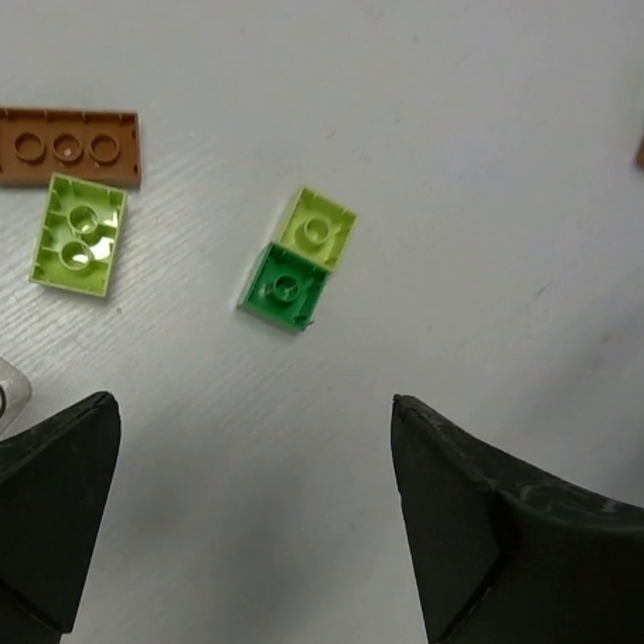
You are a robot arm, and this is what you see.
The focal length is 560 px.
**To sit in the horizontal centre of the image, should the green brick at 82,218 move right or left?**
Right

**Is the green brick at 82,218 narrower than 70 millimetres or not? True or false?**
True

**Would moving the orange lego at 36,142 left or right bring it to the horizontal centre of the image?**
Right

